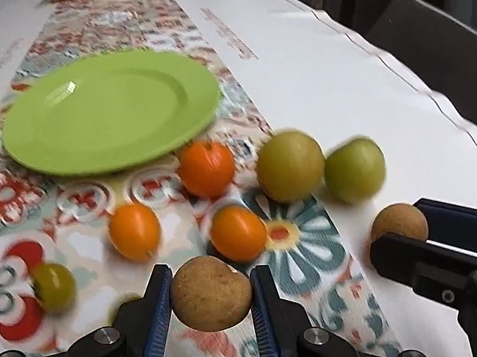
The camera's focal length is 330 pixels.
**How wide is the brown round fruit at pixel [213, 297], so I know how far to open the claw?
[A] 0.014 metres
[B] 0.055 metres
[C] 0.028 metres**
[C] 0.028 metres

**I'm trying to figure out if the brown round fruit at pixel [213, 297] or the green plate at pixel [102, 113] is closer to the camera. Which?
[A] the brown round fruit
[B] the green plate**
[A] the brown round fruit

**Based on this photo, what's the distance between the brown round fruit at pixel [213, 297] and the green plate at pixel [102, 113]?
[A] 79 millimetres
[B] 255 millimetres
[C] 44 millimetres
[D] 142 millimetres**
[B] 255 millimetres

